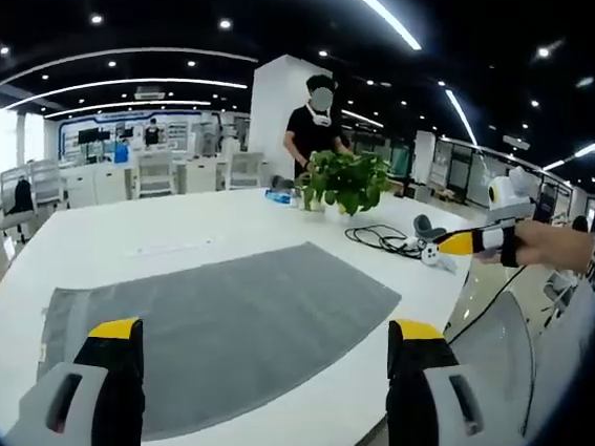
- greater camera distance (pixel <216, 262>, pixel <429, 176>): pixel <429, 176>
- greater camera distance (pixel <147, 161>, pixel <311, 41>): pixel <311, 41>
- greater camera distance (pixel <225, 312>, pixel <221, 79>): pixel <221, 79>
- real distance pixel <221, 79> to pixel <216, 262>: 5.58 m
